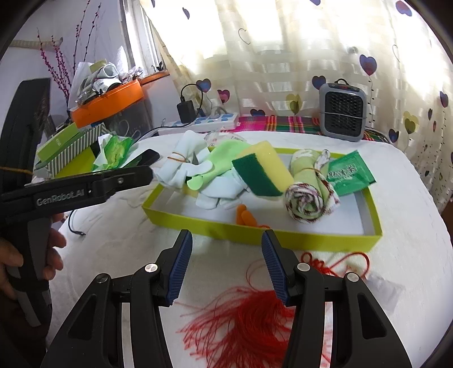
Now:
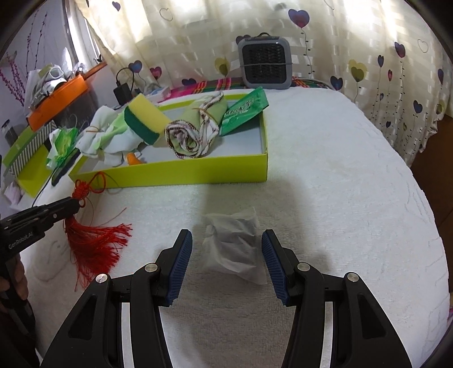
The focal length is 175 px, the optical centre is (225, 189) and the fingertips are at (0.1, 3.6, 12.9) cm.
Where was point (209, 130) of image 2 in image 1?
[332, 200]
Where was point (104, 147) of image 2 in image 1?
[203, 188]
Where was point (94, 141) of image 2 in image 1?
[179, 172]
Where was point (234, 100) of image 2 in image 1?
[332, 158]
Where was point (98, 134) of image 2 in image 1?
[185, 165]
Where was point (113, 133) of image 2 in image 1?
[214, 174]
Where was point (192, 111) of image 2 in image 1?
[310, 172]
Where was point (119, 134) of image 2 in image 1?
[221, 176]
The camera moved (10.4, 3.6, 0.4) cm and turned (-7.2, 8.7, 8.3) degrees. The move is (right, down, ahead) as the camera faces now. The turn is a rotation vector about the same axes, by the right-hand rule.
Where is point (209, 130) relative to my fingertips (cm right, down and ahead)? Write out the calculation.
Match in image 1: (332, 200)
Lens distortion: too large to triangulate
Depth by eye ≈ 16.9 cm
Right of the camera ≈ -1.7 cm
Down from the camera ≈ -6.0 cm
Offset = (right, down, depth) - fingertips = (-1.7, -6.0, 16.9) - (0.1, 3.6, 12.9) = (-1.8, -9.6, 4.0) cm
Between the fingers? no
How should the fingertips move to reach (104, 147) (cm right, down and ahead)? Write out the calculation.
Match in image 1: (203, 188)
Lens distortion: too large to triangulate
Depth by eye ≈ 18.6 cm
Right of the camera ≈ -16.1 cm
Down from the camera ≈ -5.6 cm
Offset = (right, down, depth) - fingertips = (-16.1, -5.6, 18.6) - (0.1, 3.6, 12.9) = (-16.2, -9.2, 5.7) cm
Between the fingers? no
